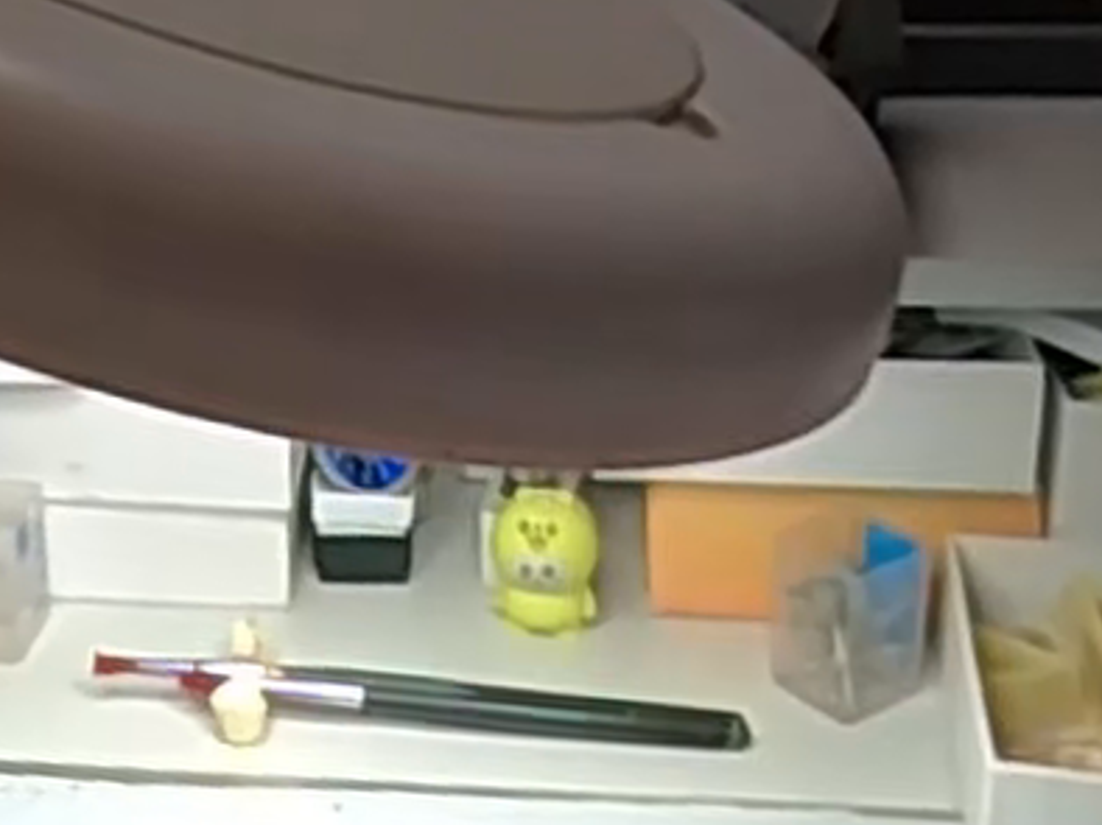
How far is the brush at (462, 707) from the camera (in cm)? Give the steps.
Edge pixels: (93, 666), (752, 736)
True size across the view ≈ 19.7 cm
Apparent size = √((752 − 93)² + (736 − 666)²) = 663 px
Focal length ≈ 1980 px
Distance = focal length × true size / apparent size = 1980 × 19.7 / 663 = 58.8 cm
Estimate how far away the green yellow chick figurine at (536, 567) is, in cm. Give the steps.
Edge pixels: (543, 481), (543, 635)
True size across the view ≈ 4.9 cm
Apparent size = 635 − 481 = 154 px
Distance = focal length × true size / apparent size = 1980 × 4.9 / 154 = 63.0 cm
